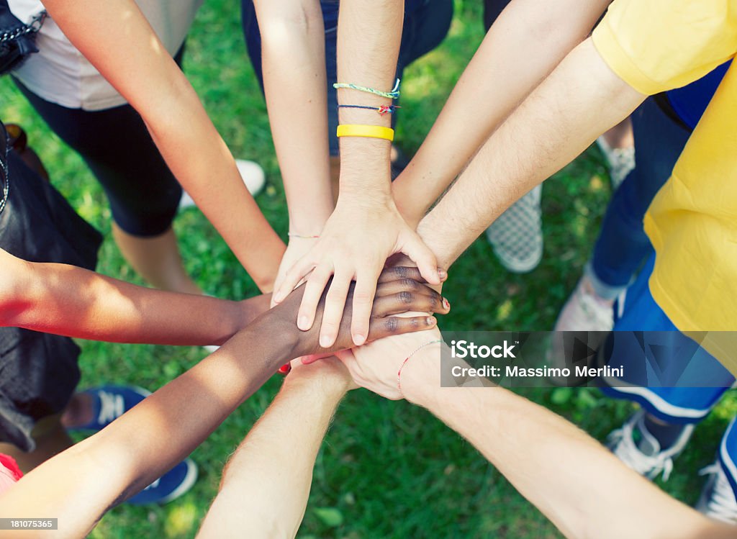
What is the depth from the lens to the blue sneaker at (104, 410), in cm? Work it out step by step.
Opposite edges: (70, 429), (132, 386)
True span parallel to the image plane ~ 27.9 cm
Span in the image = sqrt((132 - 70)**2 + (429 - 386)**2) = 75 px
Focal length ~ 620 px
Depth = focal length * true span / span in the image = 620 * 27.9 / 75 = 230.6 cm
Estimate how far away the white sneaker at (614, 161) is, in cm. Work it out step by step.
Opposite edges: (600, 136), (618, 186)
True span parallel to the image plane ~ 23.7 cm
Span in the image = sqrt((618 - 600)**2 + (186 - 136)**2) = 53 px
Depth = focal length * true span / span in the image = 620 * 23.7 / 53 = 277.2 cm
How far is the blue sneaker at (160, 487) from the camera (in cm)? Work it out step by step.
Opposite edges: (130, 504), (192, 460)
True span parallel to the image plane ~ 27.3 cm
Span in the image = sqrt((192 - 130)**2 + (504 - 460)**2) = 76 px
Depth = focal length * true span / span in the image = 620 * 27.3 / 76 = 222.7 cm
